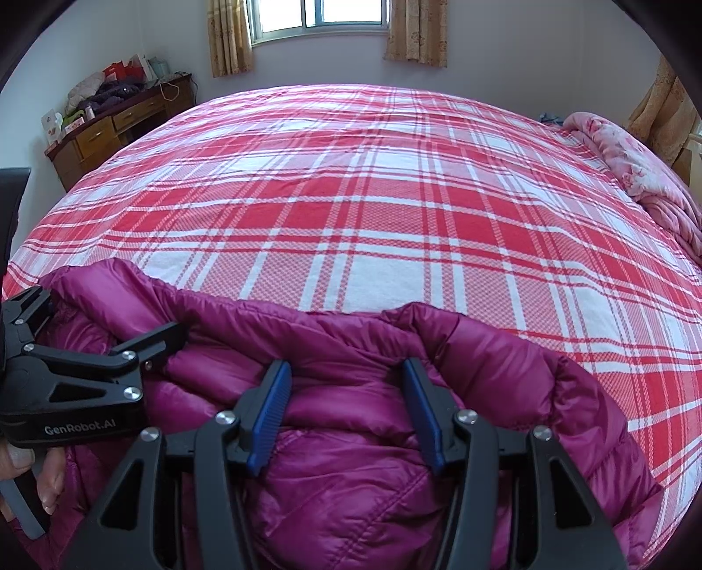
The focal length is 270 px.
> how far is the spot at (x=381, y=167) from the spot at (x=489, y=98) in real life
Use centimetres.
165.4 centimetres
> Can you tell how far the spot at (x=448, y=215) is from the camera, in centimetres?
19.1 centimetres
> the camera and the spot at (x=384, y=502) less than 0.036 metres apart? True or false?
False
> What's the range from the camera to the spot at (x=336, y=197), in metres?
0.207 metres
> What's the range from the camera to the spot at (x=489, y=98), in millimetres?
1122 millimetres
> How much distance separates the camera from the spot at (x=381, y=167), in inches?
9.6 inches
